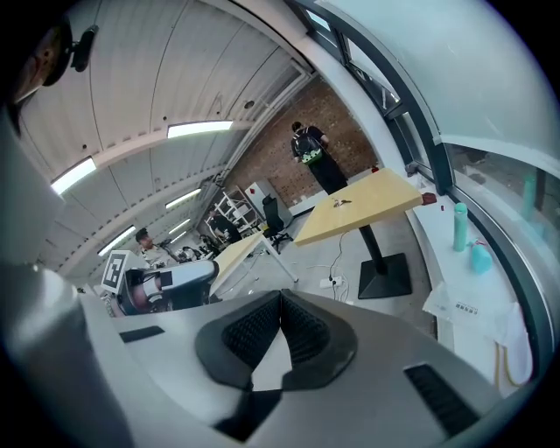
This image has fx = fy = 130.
The spot at pixel 276,183 or the spot at pixel 335,267: which one is nearer the camera?
Pretty sure it's the spot at pixel 335,267.

The spot at pixel 213,128 or the spot at pixel 190,161: which one is nearer the camera?
Pretty sure it's the spot at pixel 213,128.

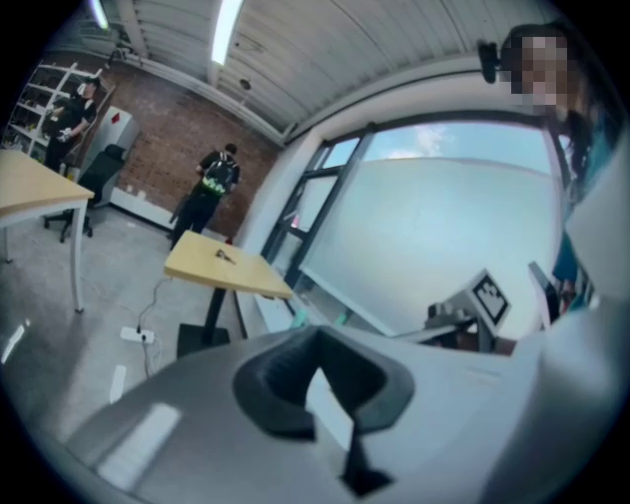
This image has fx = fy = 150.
The spot at pixel 251,223 or the spot at pixel 383,291: which one is nearer the camera?
Pretty sure it's the spot at pixel 383,291.

The spot at pixel 417,227 or the spot at pixel 235,226: which one is nearer the camera?
Pretty sure it's the spot at pixel 417,227.

